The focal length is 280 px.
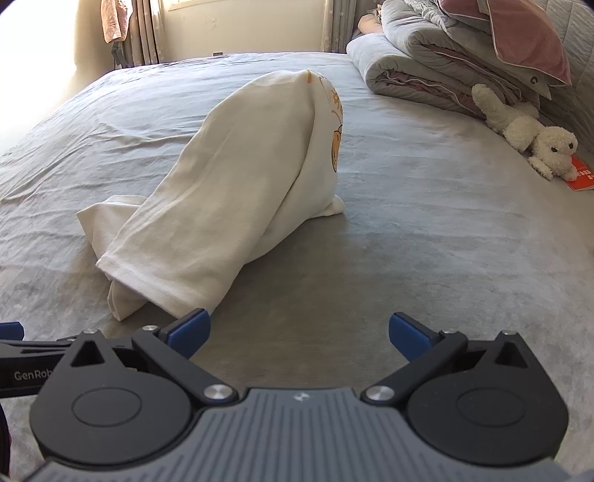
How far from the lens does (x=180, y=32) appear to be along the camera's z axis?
173.6 centimetres

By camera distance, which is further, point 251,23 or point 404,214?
point 251,23

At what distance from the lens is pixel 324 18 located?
1657 mm

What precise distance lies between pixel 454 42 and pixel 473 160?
374 millimetres

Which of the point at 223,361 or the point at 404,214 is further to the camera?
the point at 404,214

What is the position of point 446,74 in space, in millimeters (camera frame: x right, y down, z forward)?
(395, -465, 561)

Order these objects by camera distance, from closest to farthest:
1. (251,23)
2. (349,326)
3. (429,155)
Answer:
1. (349,326)
2. (429,155)
3. (251,23)

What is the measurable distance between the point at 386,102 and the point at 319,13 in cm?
194.3

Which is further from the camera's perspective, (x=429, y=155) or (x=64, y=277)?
(x=429, y=155)

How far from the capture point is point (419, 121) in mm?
520

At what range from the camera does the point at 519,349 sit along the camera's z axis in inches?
2.50

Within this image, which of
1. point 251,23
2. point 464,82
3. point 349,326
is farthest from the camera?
point 251,23

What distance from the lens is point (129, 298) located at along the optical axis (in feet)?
0.660

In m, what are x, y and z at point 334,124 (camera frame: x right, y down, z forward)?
(0.034, -0.119, 0.250)

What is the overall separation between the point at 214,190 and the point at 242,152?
42 millimetres

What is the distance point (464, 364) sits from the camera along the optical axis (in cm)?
7.5

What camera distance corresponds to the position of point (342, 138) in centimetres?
43.6

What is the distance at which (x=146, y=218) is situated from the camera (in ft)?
0.758

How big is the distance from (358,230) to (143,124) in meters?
0.537

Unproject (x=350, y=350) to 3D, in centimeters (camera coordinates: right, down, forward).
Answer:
(3.9, 7.9, 19.8)

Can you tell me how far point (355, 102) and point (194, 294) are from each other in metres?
0.577

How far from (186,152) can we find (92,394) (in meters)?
0.262

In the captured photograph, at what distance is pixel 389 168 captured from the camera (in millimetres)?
377
